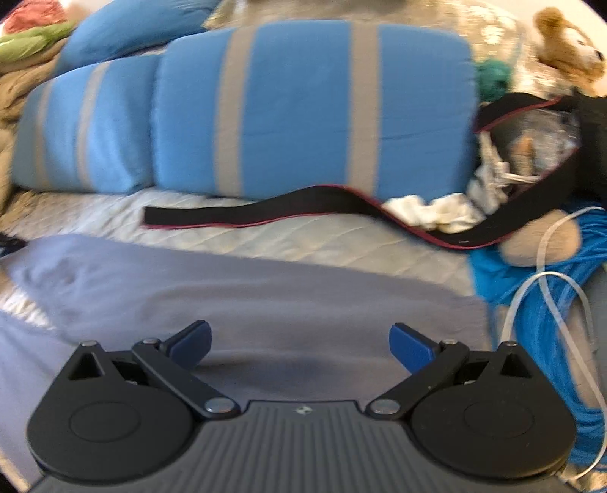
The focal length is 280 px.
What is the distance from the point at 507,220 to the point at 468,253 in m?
0.078

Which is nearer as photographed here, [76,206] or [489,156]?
[489,156]

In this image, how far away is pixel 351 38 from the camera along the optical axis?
343 millimetres

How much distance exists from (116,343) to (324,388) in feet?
0.664

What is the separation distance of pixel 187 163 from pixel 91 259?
0.797ft

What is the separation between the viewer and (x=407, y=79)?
345mm

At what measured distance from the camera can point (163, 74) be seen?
419 mm

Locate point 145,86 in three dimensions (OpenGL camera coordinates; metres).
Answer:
(-0.331, 0.359, -0.447)

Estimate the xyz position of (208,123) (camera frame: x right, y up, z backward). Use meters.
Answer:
(-0.160, 0.229, -0.428)

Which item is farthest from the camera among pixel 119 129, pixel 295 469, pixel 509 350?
pixel 119 129

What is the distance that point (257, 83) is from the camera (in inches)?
15.31

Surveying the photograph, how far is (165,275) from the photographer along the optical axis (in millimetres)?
338

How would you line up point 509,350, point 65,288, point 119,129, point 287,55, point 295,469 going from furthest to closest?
1. point 119,129
2. point 287,55
3. point 65,288
4. point 509,350
5. point 295,469

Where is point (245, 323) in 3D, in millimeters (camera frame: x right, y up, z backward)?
(-55, -65, -267)

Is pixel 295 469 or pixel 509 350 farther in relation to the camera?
pixel 509 350

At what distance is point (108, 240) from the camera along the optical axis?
38.1 cm

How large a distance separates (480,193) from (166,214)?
1.712 ft

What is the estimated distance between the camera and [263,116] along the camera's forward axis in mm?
406

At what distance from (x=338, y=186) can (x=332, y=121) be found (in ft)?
0.332

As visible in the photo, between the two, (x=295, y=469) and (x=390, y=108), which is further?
(x=390, y=108)

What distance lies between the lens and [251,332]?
10.21 inches

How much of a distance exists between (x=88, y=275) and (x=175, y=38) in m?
0.542

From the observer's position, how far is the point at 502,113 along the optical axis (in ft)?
0.972
